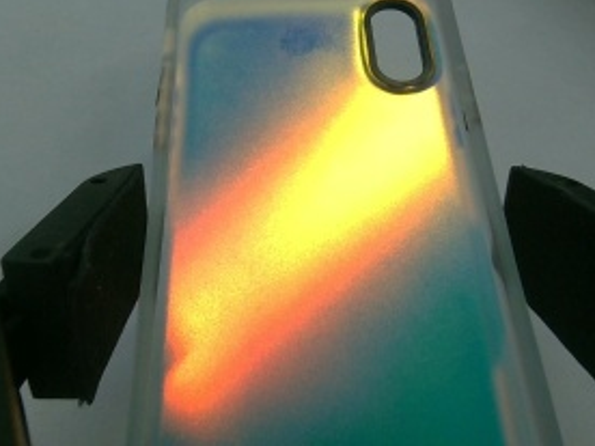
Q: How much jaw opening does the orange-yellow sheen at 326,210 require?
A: 3.0 cm.
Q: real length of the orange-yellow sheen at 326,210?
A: 6.8 cm.
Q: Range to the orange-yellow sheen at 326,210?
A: 8.7 cm.
